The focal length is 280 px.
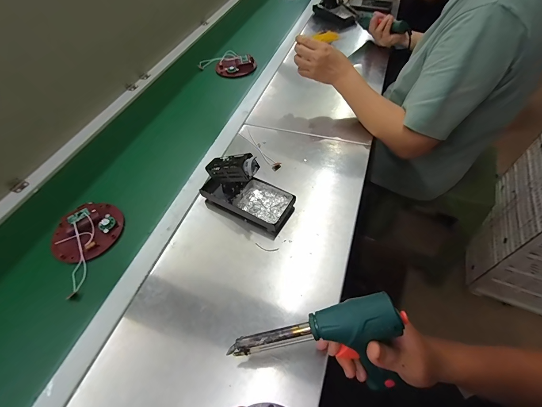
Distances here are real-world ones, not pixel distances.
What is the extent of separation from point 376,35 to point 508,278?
93.0 cm

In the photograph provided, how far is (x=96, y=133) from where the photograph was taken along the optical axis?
2.514 feet

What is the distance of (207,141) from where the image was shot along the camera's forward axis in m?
0.93

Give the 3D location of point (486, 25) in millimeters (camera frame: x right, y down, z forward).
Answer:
(341, -282, 443)

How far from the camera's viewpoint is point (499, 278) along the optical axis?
98.0cm

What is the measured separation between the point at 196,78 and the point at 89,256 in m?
0.60

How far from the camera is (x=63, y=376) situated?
1.224ft

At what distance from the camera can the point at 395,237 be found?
44.72 inches

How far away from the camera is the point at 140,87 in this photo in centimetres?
82.1

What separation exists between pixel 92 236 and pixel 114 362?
0.720ft

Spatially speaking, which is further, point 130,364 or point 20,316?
point 20,316

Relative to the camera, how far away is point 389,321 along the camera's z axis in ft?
0.88

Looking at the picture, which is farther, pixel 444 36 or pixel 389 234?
pixel 389 234

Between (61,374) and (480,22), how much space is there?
80.6 cm

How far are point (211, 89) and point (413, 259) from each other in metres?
1.00

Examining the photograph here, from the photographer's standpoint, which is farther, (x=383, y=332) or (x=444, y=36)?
(x=444, y=36)

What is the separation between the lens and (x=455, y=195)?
83.5 centimetres

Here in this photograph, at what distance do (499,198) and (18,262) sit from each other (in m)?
1.59

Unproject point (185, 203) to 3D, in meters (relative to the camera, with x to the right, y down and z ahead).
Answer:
(-0.164, 0.000, 0.535)

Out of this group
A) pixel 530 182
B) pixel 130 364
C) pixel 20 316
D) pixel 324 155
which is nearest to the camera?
pixel 130 364

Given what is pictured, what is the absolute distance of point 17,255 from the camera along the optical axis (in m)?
0.76

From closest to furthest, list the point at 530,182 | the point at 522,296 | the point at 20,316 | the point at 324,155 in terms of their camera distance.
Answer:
the point at 324,155 → the point at 20,316 → the point at 530,182 → the point at 522,296

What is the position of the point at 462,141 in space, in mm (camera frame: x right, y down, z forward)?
(446, -144, 649)
